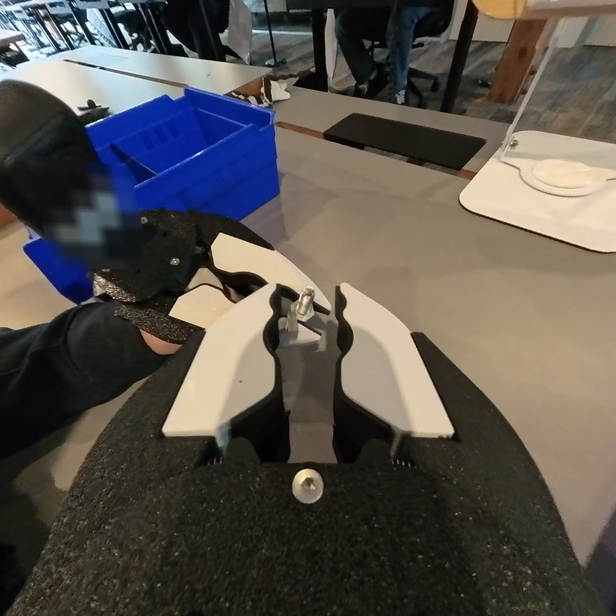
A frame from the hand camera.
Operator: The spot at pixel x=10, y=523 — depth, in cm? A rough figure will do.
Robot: 19
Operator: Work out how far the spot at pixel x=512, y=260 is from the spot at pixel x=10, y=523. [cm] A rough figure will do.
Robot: 49
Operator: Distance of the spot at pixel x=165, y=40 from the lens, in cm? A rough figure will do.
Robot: 294
